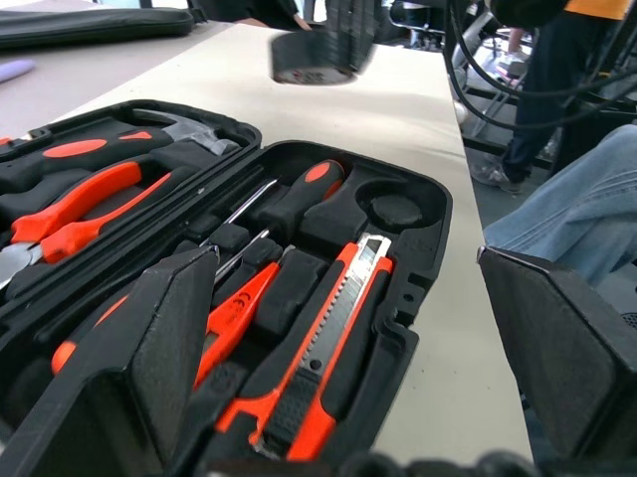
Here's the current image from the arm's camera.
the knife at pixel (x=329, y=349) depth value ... 0.16 m
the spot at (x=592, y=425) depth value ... 0.06 m
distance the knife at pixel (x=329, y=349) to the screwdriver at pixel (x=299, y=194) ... 0.11 m
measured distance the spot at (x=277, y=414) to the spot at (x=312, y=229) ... 0.11 m
